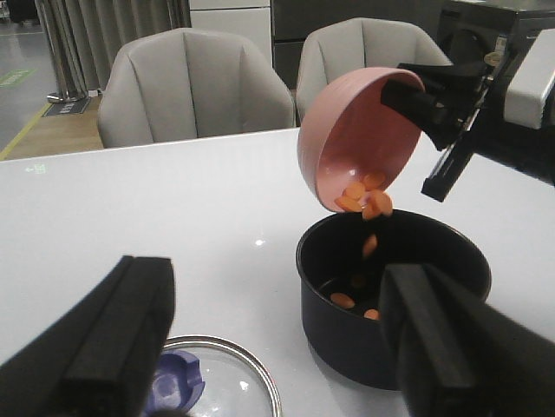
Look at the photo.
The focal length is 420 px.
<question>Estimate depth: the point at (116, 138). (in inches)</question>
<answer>That's 39.6 in.</answer>
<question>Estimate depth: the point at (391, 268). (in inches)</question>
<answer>That's 4.1 in.</answer>
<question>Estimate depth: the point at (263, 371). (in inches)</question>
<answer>That's 15.2 in.</answer>
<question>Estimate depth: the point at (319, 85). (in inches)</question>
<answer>That's 45.4 in.</answer>
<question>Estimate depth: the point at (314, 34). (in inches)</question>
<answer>That's 47.3 in.</answer>
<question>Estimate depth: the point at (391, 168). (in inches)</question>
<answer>That's 16.2 in.</answer>
